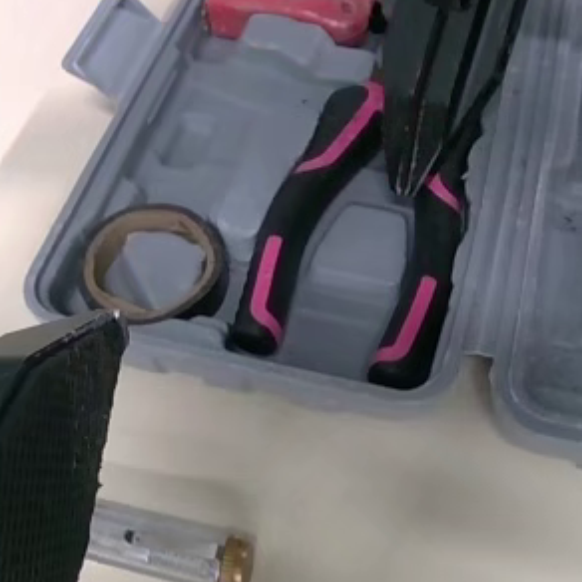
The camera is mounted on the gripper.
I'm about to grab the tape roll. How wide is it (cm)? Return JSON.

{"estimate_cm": 4.0}

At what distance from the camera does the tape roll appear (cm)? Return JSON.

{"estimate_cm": 23.2}

